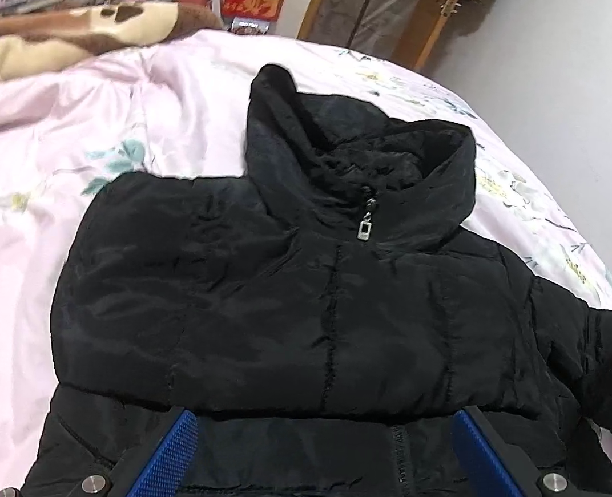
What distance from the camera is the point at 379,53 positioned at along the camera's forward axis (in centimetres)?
265.9

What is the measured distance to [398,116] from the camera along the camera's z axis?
26.47 inches

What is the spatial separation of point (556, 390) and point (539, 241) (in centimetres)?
24.4

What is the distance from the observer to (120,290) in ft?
0.669

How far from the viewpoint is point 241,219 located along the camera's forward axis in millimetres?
255

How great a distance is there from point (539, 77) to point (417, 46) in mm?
853

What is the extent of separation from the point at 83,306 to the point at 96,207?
0.076 metres

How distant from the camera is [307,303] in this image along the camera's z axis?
0.746ft

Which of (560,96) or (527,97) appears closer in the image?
(560,96)

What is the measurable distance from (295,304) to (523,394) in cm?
20.9

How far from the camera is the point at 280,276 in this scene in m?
0.237

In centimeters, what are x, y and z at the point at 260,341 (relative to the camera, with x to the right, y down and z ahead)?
(-2.8, 5.6, 20.8)

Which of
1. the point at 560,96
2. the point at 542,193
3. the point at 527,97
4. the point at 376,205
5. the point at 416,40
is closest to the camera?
the point at 376,205

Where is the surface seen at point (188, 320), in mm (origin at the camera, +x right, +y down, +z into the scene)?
(-74, 44, 210)

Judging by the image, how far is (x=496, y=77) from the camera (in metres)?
1.625

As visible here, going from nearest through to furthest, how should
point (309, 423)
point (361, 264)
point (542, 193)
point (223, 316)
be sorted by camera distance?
point (309, 423) → point (223, 316) → point (361, 264) → point (542, 193)

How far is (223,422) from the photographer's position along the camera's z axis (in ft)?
0.573

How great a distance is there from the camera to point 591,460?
197mm

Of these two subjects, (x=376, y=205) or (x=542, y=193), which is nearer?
(x=376, y=205)

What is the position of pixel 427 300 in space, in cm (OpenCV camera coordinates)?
(9.4, 3.8, 25.9)

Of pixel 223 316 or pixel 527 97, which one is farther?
pixel 527 97

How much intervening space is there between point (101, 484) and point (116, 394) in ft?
0.416

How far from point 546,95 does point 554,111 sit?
0.373 feet
